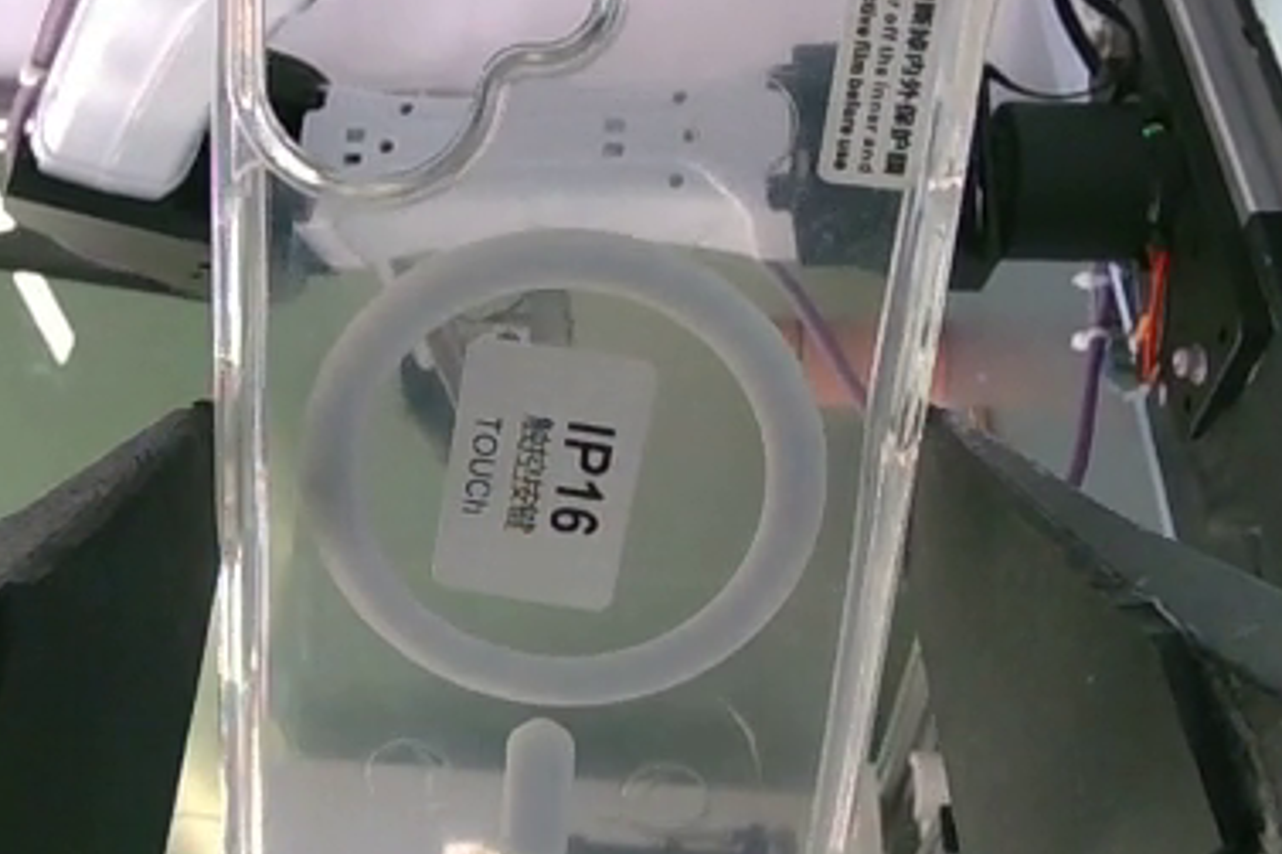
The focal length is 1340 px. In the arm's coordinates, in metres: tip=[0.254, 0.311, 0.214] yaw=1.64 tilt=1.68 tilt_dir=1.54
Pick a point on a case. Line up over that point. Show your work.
Case: at (583, 280)
Where the gripper would land: (633, 429)
Offset right in the picture ≈ 0.005 m (measured parallel to the ground, though from here the point appears left of the landing spot)
Offset up in the picture ≈ -0.018 m (measured parallel to the ground, though from here the point appears above the landing spot)
Picture right, in the arm's axes = (cos(yaw), sin(yaw)) = (cos(1.64), sin(1.64)) = (-0.069, 0.998)
Picture up, in the arm's axes = (-sin(yaw), cos(yaw)) = (-0.998, -0.069)
Move = offset right × picture right + offset up × picture up = 0.005 × (-0.069, 0.998) + (-0.018) × (-0.998, -0.069) = (0.018, 0.006) m
Target = tip + move = (0.254, 0.311) + (0.018, 0.006) = (0.272, 0.317) m
Length of the move = √(0.018² + 0.006²) = 0.019 m
Lined up before moving (within 0.02 m)? 0.019 < 0.02, so yes
